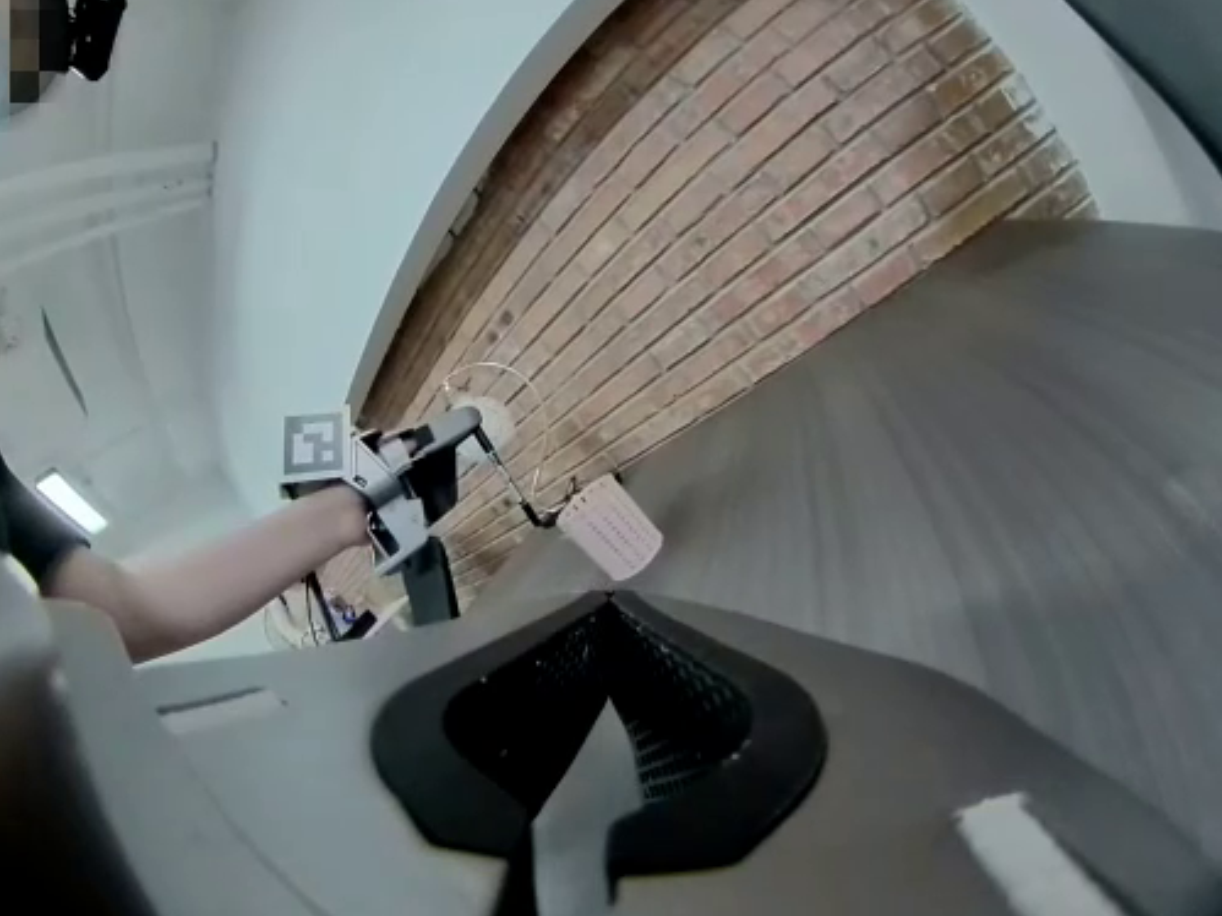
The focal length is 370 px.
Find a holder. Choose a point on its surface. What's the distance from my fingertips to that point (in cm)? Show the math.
Where the fingertips would meet: pixel (593, 587), depth ≈ 10.7 cm
Holder: pixel (608, 532), depth ≈ 39.6 cm
Forward = object depth − fingertip depth = 39.6 − 10.7 = 28.9 cm
Right of the fingertips ≈ -0.2 cm
Down from the fingertips ≈ 7.8 cm
Straight-line distance = √(forward² + right² + down²) = √(28.9² + (-0.2)² + 7.8²) = 29.9 cm
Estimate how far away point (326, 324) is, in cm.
91.0
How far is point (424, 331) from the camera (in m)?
0.937
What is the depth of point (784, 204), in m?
0.517
